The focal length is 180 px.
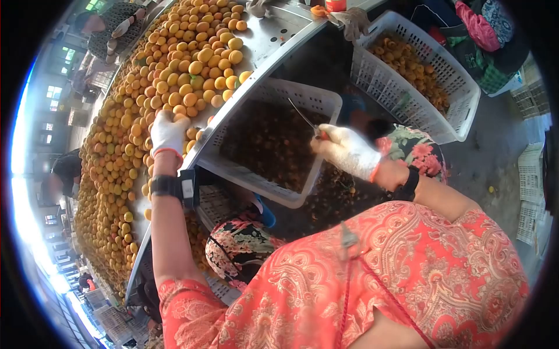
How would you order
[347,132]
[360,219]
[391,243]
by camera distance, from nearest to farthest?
[391,243]
[360,219]
[347,132]

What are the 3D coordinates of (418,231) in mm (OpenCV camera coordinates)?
(163, 73, 165)

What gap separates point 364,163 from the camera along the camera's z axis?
25.9cm

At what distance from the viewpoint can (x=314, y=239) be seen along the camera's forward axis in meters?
0.265

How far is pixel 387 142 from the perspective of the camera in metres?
0.364

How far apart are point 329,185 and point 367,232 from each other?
1.717ft

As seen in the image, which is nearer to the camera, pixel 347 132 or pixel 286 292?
pixel 286 292

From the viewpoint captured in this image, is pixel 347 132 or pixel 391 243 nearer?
pixel 391 243

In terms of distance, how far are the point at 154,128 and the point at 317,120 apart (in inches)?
21.69

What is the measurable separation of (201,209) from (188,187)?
41.1 centimetres

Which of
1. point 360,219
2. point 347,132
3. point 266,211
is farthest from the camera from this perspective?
point 266,211

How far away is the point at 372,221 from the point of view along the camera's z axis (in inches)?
8.58

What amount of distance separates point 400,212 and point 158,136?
0.428 meters

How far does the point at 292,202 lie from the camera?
489 mm

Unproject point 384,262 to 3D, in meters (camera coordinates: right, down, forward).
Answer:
(0.113, 0.103, 0.161)

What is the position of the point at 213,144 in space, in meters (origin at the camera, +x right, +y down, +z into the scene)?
(-0.342, -0.132, 0.799)

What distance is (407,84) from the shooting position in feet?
1.383

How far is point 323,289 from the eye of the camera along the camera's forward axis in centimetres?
16.8

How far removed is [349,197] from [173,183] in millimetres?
648

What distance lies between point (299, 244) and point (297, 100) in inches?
21.49

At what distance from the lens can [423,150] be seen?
0.872 ft

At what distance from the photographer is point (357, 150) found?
26.2cm

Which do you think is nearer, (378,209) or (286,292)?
(286,292)
